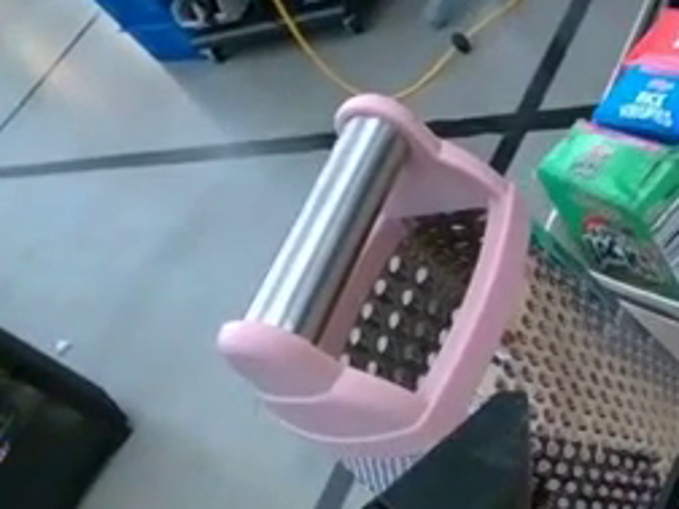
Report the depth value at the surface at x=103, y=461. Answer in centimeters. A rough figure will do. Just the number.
241
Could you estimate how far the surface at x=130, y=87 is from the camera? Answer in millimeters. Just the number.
4072
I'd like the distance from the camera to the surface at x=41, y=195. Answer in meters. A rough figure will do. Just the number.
3.90
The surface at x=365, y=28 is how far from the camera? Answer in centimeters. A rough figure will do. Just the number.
305
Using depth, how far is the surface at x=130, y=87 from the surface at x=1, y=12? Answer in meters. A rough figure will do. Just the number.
2.15
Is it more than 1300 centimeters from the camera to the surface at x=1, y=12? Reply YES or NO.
NO
